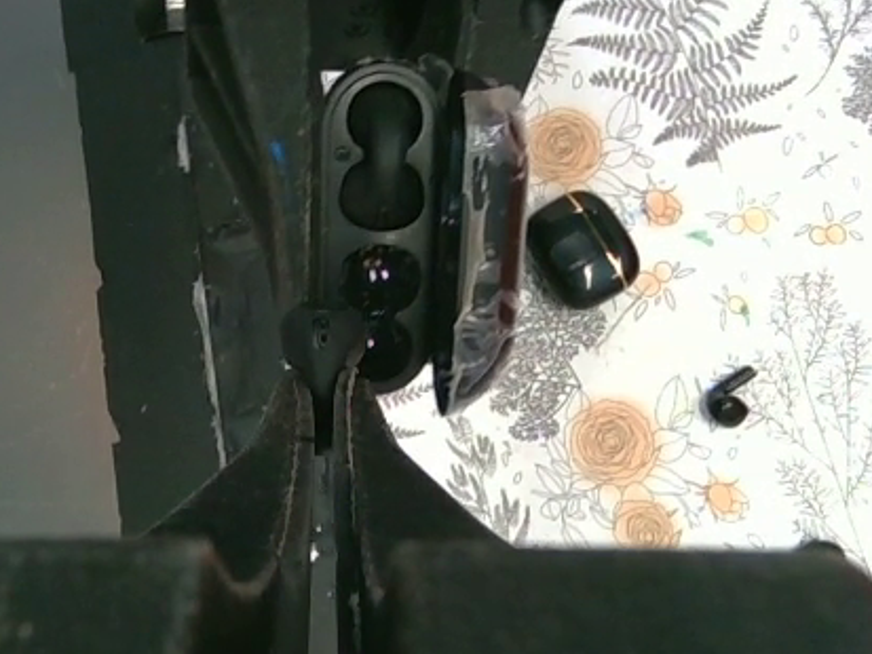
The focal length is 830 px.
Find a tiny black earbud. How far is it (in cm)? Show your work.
Location: (727, 410)
Edge pixels: (722, 427), (731, 375)
Size in pixels = √((731 - 722)² + (427 - 375)²) = 53 px
Physical size ≈ 2.5 cm
Depth = focal length · physical size / size in pixels = 830 · 2.5 / 53 = 39.2 cm
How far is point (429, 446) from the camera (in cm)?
39.7
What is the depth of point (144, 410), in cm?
41.7
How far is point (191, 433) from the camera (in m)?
0.41
